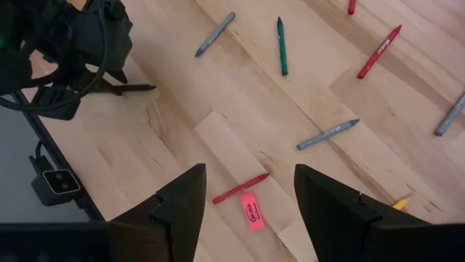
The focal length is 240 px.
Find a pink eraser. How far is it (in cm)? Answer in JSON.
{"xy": [252, 212], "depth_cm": 31.9}
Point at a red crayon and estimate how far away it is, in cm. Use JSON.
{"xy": [240, 188], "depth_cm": 32.7}
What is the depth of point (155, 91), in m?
0.374
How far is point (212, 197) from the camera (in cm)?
33.7
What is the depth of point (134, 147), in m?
0.369
